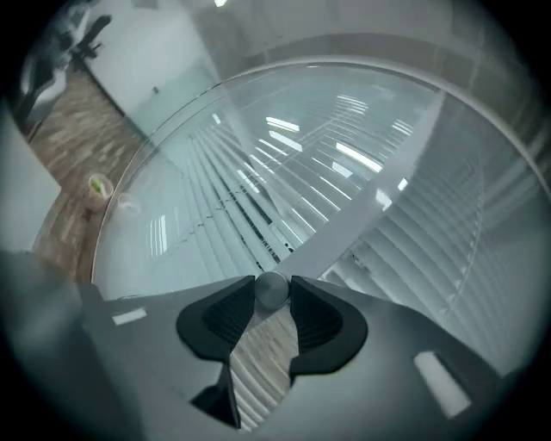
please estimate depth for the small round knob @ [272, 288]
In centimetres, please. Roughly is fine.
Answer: ~11 centimetres
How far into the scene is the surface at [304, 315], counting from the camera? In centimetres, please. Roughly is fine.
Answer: ~8 centimetres
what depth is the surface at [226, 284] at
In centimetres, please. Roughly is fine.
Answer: ~9 centimetres
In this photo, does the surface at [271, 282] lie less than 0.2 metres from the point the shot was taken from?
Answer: Yes
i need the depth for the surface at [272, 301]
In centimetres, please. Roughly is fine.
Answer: ~10 centimetres
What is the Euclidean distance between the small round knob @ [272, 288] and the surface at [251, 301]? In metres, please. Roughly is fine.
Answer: ~0.02 metres
